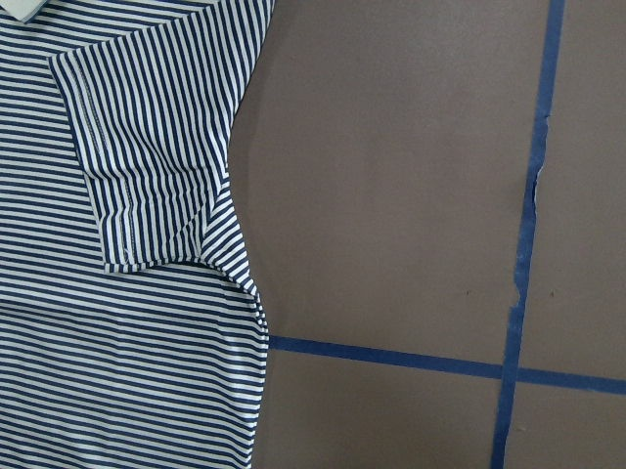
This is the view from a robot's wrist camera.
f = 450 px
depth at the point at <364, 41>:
31.5 cm
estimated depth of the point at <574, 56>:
30.4 cm
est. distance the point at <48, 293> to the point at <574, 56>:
40.4 cm
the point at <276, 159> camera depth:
32.2 cm
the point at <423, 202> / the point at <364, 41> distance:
12.0 cm
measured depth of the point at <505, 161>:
30.8 cm
